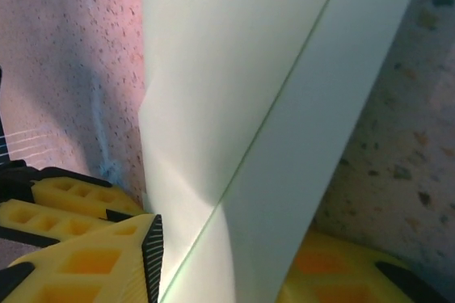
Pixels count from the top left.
Query: In order to align with the creased paper at [261, 77], should the arm translate left or right?
Result: Right
Query: What is the vertical displacement of the creased paper at [261, 77] from the gripper axis in the end effector's frame? Roughly is fine.
Result: Up by 5 cm
